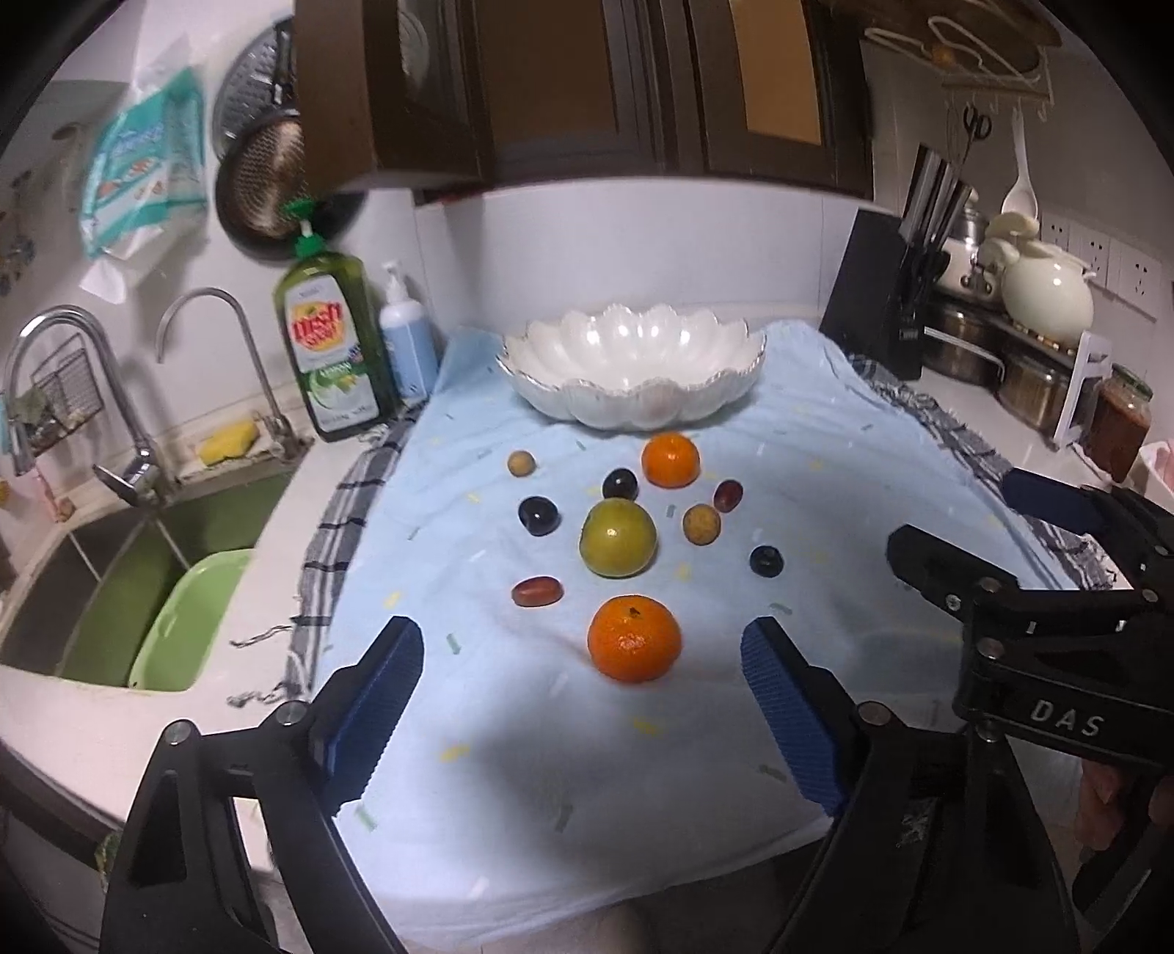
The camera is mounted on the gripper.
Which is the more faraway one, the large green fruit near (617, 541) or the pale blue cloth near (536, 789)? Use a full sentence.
Depth comparison of the large green fruit near (617, 541) and the pale blue cloth near (536, 789): the farther is the large green fruit.
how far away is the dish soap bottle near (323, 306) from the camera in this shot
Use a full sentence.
The estimated depth of the dish soap bottle near (323, 306) from the camera is 40.1 cm.
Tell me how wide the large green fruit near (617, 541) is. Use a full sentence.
The width of the large green fruit near (617, 541) is 4.5 cm.
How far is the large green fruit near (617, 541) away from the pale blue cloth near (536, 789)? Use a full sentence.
From the large green fruit near (617, 541) to the pale blue cloth near (536, 789) it is 14.4 cm.
